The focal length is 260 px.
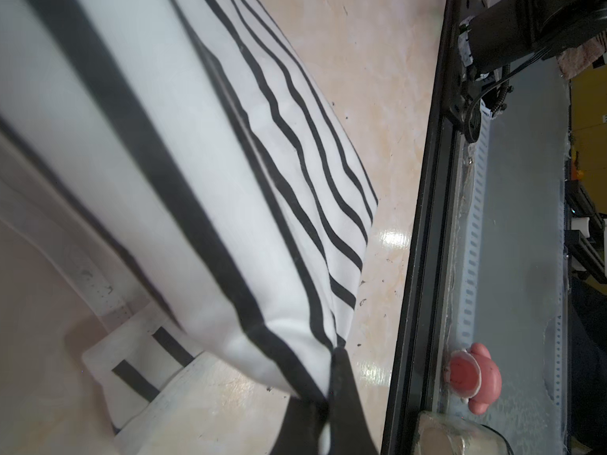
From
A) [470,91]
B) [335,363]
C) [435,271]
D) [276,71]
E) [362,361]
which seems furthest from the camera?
[470,91]

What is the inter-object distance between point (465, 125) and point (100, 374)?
14.97 inches

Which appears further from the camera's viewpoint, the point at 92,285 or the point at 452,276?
the point at 452,276

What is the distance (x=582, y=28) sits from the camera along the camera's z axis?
0.727 ft

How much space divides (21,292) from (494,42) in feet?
1.397

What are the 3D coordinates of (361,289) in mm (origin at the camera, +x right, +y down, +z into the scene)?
(49, 47, 218)

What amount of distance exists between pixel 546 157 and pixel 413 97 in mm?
467

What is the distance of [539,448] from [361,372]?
1.450 feet

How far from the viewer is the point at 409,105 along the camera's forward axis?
0.267 metres

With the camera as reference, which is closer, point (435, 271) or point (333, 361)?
point (333, 361)

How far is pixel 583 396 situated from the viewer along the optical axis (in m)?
0.607

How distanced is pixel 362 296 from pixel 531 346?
395 millimetres

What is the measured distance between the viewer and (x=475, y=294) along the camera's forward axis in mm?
318

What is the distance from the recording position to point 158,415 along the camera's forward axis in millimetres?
139

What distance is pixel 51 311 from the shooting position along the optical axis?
120 millimetres

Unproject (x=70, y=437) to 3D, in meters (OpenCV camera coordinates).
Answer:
(-0.099, 0.084, 0.122)

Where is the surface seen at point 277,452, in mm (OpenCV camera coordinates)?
(-5, 45, 58)

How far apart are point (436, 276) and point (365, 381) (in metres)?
0.130

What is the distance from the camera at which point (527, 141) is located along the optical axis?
1.499 feet

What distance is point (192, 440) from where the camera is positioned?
5.76 inches

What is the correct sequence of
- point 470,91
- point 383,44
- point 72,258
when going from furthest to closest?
point 470,91 > point 383,44 > point 72,258

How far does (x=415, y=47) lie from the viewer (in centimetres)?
27.8

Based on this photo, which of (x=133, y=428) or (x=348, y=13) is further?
(x=348, y=13)
